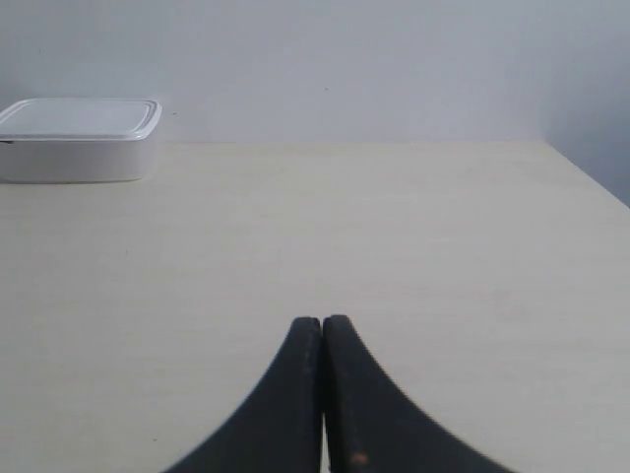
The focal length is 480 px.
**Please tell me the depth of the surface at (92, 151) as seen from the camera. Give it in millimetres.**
Around 567 mm.

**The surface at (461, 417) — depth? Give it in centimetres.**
Around 32.7 cm.

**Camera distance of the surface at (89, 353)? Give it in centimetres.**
Around 36.3 cm.

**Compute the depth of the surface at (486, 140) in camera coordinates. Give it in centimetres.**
Around 76.1 cm.

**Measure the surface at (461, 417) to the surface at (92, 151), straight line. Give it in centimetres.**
Around 47.8 cm.

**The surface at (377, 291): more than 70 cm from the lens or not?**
No.

